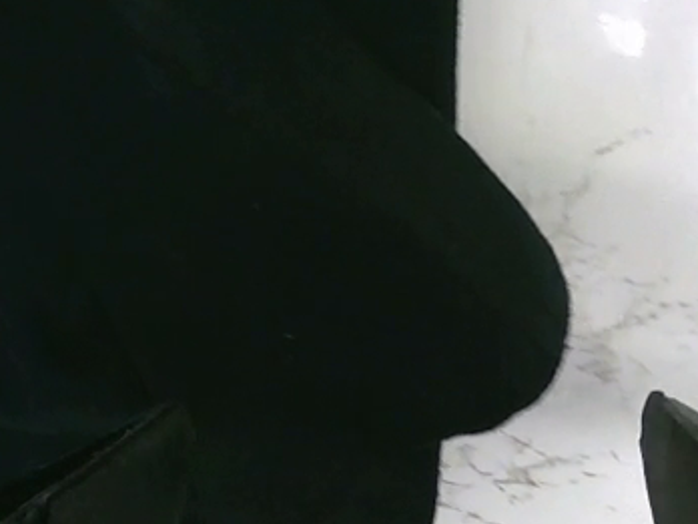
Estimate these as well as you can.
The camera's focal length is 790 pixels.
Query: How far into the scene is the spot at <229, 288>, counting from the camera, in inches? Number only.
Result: 6.4
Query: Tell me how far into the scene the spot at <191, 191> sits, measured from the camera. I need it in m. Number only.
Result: 0.152
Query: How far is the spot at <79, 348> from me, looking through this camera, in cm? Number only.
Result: 17.3
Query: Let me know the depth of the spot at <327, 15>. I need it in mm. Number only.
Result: 136
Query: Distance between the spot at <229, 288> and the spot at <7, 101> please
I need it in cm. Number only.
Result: 5.3
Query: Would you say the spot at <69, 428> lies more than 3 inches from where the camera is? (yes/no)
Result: yes
